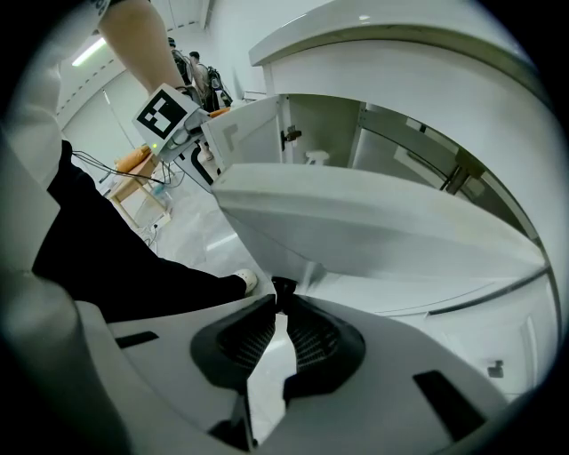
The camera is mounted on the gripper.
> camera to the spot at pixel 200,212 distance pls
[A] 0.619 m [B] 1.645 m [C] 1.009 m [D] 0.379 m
[C]
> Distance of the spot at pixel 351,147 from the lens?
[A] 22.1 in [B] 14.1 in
[A]
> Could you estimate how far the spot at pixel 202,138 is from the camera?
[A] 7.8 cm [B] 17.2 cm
[B]
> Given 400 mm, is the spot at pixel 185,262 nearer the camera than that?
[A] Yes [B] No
[B]
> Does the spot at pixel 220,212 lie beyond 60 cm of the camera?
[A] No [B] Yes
[B]
